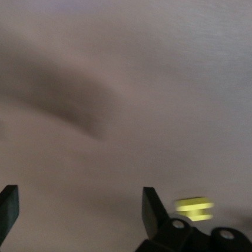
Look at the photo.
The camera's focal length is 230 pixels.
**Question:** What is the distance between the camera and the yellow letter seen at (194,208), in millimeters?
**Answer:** 248mm

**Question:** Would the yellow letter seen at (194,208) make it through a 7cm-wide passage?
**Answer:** yes

